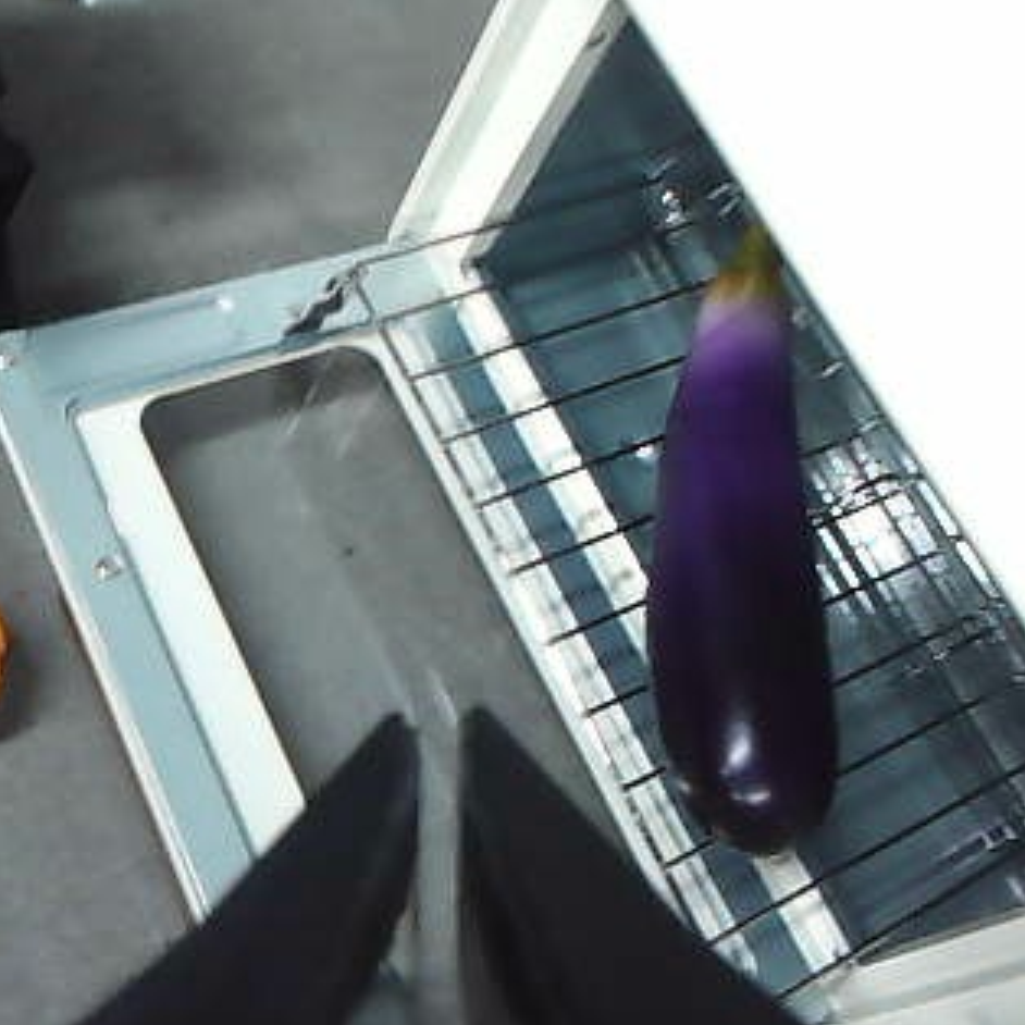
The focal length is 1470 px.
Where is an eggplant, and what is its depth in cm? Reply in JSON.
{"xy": [732, 572], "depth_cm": 41.8}
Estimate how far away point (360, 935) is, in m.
0.085
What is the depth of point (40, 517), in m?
0.431
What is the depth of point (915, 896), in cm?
45.8
